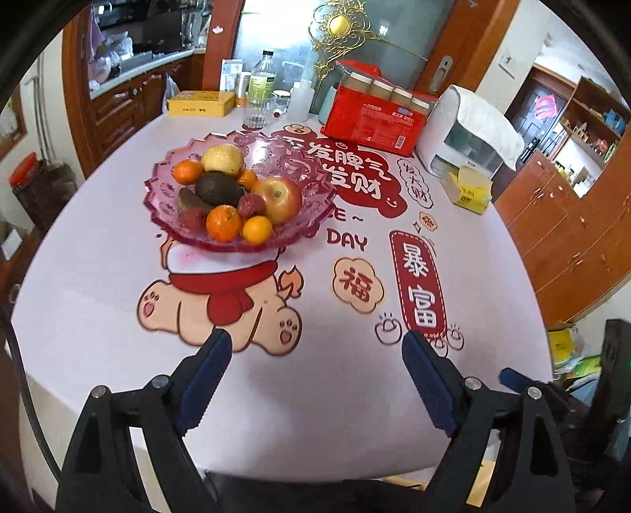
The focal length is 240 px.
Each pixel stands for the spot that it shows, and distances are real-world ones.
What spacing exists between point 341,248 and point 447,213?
1.178 feet

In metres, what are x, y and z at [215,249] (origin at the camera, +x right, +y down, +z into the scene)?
(-0.103, -0.019, 0.239)

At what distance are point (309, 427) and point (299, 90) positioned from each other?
2.423 feet

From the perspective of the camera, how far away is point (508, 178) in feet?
5.607

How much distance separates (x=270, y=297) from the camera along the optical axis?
0.302 meters

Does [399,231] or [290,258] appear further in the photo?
[399,231]

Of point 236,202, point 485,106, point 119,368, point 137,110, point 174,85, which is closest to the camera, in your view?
point 119,368

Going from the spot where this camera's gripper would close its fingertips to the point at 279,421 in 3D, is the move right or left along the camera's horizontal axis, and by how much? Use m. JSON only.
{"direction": "left", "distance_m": 0.038}

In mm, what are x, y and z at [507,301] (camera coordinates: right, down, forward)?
(457, 79, 437)

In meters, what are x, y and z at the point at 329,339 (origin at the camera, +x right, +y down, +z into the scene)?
(0.018, 0.089, 0.292)

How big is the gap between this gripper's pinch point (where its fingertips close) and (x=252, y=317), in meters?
0.170

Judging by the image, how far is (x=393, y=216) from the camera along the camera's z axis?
46.8 centimetres

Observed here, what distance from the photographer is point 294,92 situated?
55.0 cm

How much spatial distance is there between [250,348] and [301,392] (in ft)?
0.252

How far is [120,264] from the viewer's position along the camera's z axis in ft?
0.861

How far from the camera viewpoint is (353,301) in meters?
0.332

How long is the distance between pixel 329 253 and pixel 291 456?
11.12 inches

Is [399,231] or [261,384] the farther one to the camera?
[399,231]

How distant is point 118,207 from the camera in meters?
0.309

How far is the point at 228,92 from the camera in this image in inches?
23.23

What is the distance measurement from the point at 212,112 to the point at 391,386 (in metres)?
0.743

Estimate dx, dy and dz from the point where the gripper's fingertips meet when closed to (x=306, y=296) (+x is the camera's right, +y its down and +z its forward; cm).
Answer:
(-1.0, 0.3, 18.7)

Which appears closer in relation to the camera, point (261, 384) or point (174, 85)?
point (261, 384)

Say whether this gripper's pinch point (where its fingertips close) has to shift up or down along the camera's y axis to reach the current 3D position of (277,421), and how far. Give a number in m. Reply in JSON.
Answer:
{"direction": "down", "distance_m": 0.130}

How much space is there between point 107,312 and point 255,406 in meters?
0.223

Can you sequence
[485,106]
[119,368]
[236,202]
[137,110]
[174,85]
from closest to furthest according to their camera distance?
[119,368]
[236,202]
[485,106]
[137,110]
[174,85]

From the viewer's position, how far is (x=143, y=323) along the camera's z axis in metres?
0.235
